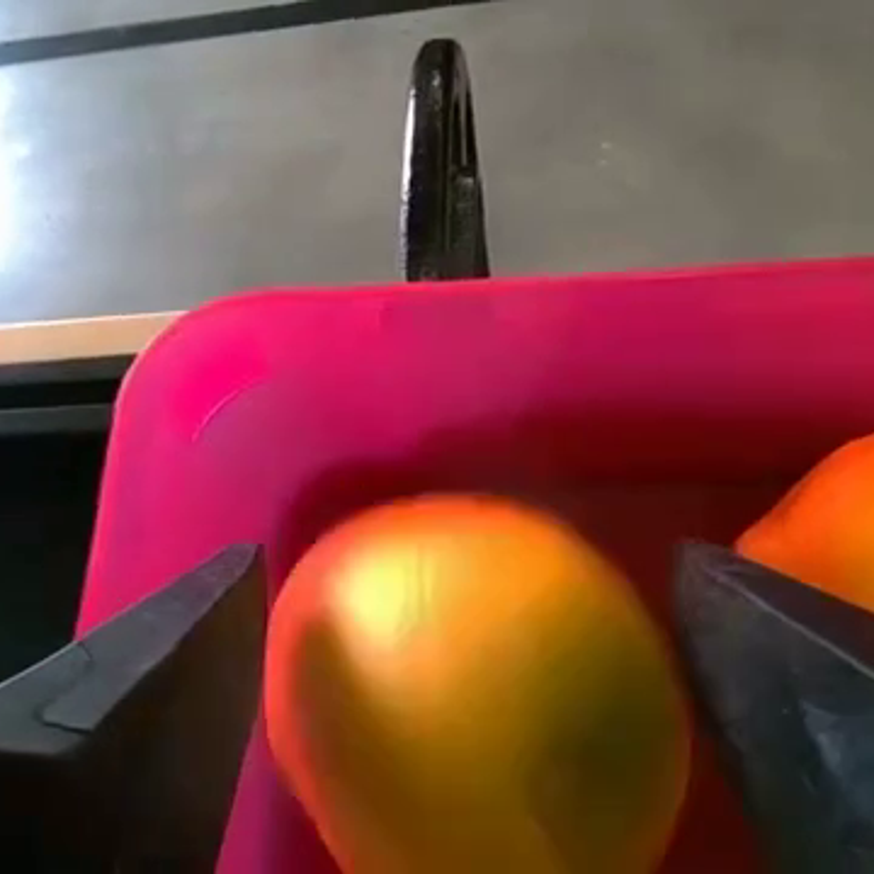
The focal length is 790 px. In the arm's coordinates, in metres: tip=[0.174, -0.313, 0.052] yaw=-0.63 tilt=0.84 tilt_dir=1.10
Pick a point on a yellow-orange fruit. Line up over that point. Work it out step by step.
Yellow-orange fruit: at (472, 680)
Spot straight below the gripper: (484, 574)
Error right in the picture ≈ -0.001 m
Error up in the picture ≈ -0.016 m
Picture right, in the arm's axes = (cos(yaw), sin(yaw)) = (cos(-0.63), sin(-0.63)) = (0.808, -0.589)
Picture up, in the arm's axes = (-sin(yaw), cos(yaw)) = (0.589, 0.808)
Move = error right * picture right + error up * picture up = -0.001 * (0.808, -0.589) + (-0.016) * (0.589, 0.808) = (-0.010, -0.012) m
New position = tip + move = (0.174, -0.313) + (-0.010, -0.012) = (0.164, -0.325) m
Distance to move = sqrt((-0.010)^2 + (-0.012)^2) = 0.016 m
Lined up already (within 0.02 m)? 0.016 < 0.02, so yes
